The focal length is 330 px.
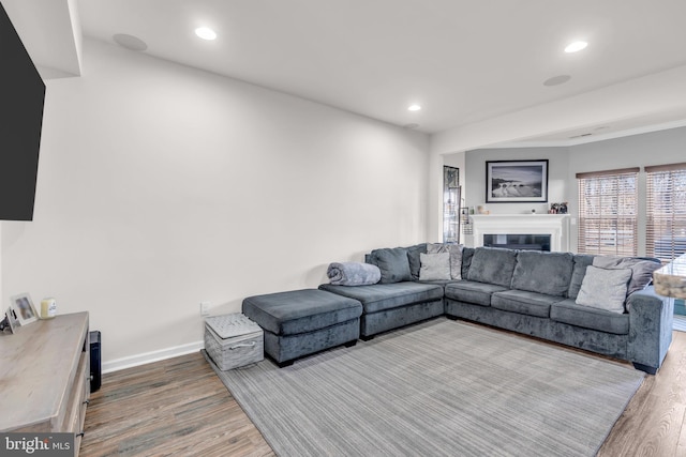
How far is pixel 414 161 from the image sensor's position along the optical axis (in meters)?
5.25

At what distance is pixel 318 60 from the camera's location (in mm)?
2965

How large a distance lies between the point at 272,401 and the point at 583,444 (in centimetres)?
187

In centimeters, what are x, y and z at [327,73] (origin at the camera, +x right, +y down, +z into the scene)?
(-15, -154, 322)

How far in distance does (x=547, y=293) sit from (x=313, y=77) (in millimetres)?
3463

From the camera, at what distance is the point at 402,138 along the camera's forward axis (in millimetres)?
5078

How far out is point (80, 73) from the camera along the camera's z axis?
251cm

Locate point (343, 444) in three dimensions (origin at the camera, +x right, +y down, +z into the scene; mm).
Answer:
(3, 1217, 1829)

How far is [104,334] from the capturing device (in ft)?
8.68

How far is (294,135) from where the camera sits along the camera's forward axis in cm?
377

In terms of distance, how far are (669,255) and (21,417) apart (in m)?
7.25

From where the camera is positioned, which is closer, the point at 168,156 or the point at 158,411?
the point at 158,411

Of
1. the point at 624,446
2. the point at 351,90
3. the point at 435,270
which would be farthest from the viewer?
the point at 435,270

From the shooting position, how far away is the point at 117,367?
2.68m

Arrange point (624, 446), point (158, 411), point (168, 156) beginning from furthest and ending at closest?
point (168, 156)
point (158, 411)
point (624, 446)

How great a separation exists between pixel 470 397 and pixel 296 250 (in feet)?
7.46

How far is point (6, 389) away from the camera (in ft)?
3.99

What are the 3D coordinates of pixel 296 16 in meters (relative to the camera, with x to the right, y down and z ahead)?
(-0.33, -1.52, 2.33)

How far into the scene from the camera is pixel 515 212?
20.8 feet

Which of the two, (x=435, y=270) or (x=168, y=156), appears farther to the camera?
(x=435, y=270)

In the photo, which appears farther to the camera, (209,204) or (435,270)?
(435,270)

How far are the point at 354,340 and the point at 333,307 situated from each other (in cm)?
48

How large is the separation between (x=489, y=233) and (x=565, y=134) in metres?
2.15
